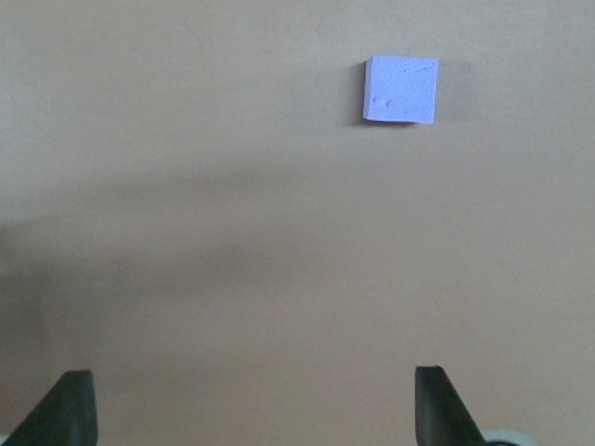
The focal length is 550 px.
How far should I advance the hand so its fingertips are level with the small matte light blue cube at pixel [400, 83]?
0.348 m
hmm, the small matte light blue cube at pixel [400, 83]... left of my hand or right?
right
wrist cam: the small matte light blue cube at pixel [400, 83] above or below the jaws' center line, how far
up 0.105 m
